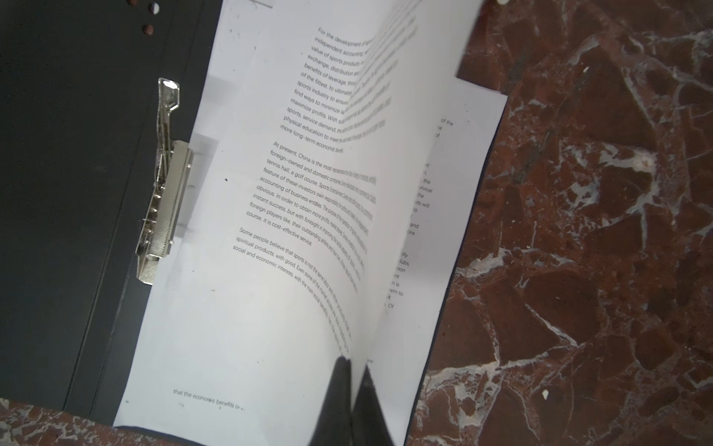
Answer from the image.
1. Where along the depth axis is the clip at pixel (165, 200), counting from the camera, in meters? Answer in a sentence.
The clip at pixel (165, 200) appears at a camera distance of 0.160 meters.
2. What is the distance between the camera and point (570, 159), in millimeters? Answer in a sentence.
The camera is separated from point (570, 159) by 204 millimeters.
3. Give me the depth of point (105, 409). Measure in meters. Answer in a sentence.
Point (105, 409) has a depth from the camera of 0.185 meters.
